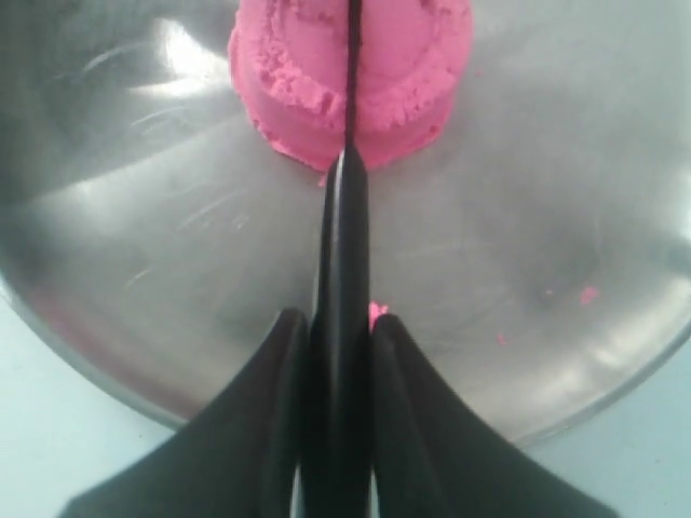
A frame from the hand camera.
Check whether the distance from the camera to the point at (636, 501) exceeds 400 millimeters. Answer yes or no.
no
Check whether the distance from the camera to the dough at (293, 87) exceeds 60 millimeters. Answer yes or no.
yes
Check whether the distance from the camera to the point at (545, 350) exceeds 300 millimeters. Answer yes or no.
no
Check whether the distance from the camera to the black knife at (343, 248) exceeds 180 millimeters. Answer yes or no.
no
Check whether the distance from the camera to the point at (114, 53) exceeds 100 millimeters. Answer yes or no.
yes
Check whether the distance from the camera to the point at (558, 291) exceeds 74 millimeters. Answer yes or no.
yes
